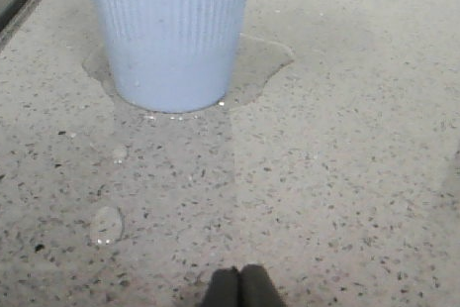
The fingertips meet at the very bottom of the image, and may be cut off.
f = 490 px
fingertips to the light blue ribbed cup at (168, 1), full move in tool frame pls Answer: 2.9 cm to the left / 6.6 cm up / 9.6 cm forward
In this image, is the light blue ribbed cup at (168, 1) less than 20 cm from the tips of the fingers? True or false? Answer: True
